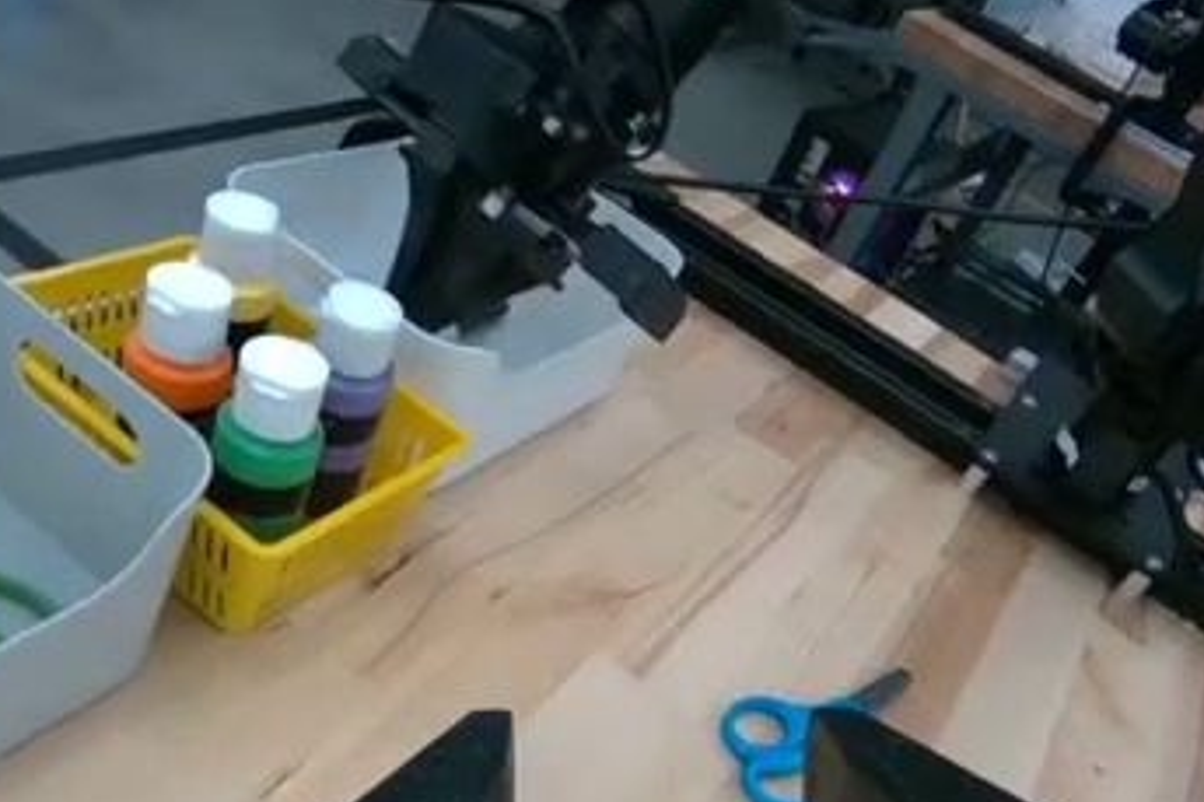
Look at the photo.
Question: How wide is the green bottle located at <267, 446>, for grasping purposes in m?
Answer: 0.032 m

Question: The green bottle located at <267, 446> — how long is it in m?
Answer: 0.062 m

